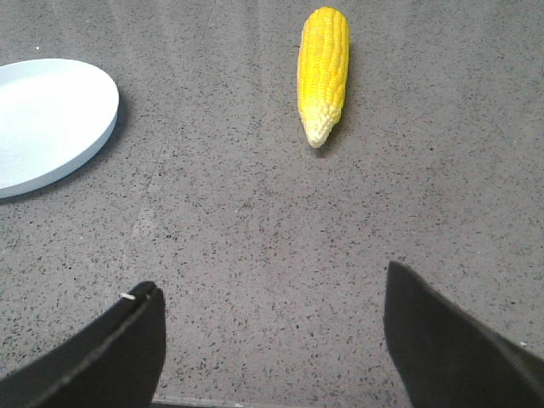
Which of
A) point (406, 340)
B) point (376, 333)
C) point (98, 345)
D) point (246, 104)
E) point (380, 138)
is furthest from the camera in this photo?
point (246, 104)

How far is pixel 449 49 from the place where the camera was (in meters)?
0.467

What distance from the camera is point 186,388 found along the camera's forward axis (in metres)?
0.243

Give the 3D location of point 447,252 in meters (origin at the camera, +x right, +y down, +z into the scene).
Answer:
(0.125, 0.041, 0.297)

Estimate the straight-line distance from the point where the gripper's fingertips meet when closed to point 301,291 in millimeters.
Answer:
168

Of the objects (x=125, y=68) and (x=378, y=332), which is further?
(x=125, y=68)

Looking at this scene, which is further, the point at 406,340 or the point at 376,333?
the point at 376,333

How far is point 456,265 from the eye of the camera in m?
0.289

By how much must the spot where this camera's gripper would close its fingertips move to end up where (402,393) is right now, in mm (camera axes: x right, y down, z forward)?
(72, 81, 121)

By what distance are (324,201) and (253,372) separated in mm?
139

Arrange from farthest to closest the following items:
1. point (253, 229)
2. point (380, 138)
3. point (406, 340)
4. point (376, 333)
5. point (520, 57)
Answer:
1. point (520, 57)
2. point (380, 138)
3. point (253, 229)
4. point (376, 333)
5. point (406, 340)

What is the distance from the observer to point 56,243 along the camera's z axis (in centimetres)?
31.3

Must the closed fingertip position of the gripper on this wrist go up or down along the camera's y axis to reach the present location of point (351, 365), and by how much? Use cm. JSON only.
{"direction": "down", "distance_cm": 6.9}

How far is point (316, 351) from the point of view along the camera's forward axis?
0.254 m

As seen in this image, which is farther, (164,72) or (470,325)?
(164,72)

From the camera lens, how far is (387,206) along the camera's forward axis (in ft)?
1.067

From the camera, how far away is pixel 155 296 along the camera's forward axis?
10.7 cm

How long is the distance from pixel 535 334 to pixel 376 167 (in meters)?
0.162

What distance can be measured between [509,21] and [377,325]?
43.5 centimetres

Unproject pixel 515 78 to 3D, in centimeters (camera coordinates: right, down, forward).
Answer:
(24.9, -11.7, 42.8)

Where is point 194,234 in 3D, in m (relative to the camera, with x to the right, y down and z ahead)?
(-0.056, 0.030, 0.314)

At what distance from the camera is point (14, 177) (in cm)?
35.4

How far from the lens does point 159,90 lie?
43.5 centimetres

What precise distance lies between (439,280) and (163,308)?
0.221 metres

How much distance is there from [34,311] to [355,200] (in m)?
0.240

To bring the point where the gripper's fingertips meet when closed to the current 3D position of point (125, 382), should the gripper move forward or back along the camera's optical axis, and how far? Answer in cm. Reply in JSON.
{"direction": "back", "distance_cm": 2.7}

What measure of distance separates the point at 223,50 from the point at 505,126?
11.91 inches
